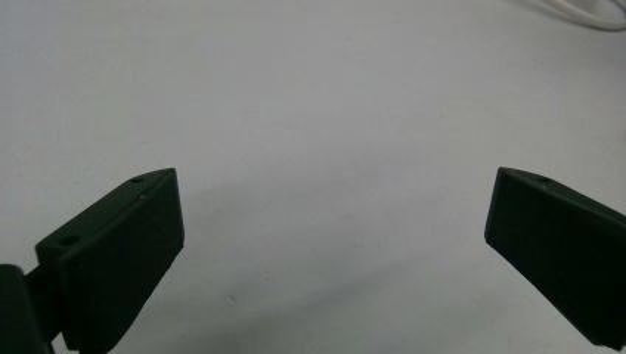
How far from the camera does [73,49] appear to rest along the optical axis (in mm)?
165

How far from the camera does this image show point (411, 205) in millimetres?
149

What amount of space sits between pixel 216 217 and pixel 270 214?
2.2cm

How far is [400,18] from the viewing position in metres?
0.230

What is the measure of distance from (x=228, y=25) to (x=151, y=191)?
0.155m

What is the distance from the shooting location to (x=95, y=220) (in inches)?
2.43

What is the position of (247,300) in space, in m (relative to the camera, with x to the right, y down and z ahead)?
(-0.024, 0.045, 0.117)

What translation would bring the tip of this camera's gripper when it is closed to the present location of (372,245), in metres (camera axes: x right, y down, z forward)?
(0.015, 0.027, 0.024)

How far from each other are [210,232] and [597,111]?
0.824 ft

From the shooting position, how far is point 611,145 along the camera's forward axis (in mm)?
194

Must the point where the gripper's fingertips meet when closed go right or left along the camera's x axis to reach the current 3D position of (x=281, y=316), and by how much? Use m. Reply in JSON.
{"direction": "left", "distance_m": 0.021}

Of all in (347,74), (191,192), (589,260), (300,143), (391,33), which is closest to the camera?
(589,260)

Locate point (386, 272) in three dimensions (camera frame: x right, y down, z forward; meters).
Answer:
(0.030, 0.039, 0.130)

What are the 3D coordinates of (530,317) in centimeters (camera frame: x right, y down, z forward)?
(8.9, 5.8, 13.0)

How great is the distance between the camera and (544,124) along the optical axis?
0.194 metres

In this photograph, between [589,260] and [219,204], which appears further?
[219,204]

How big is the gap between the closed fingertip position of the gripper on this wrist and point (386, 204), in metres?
0.044

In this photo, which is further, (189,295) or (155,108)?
(155,108)

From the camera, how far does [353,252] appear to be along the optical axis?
0.434 feet

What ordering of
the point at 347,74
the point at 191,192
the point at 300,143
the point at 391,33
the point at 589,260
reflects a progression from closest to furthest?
the point at 589,260
the point at 191,192
the point at 300,143
the point at 347,74
the point at 391,33

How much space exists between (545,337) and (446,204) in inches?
2.52

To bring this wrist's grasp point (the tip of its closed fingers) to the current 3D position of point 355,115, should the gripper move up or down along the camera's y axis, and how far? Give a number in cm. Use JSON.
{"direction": "up", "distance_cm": 3.5}

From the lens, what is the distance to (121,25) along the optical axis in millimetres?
180

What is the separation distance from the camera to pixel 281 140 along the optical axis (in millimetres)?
156

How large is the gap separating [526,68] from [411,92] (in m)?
0.100

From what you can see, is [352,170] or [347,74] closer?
[352,170]

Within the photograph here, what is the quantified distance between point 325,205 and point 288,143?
1.44 inches
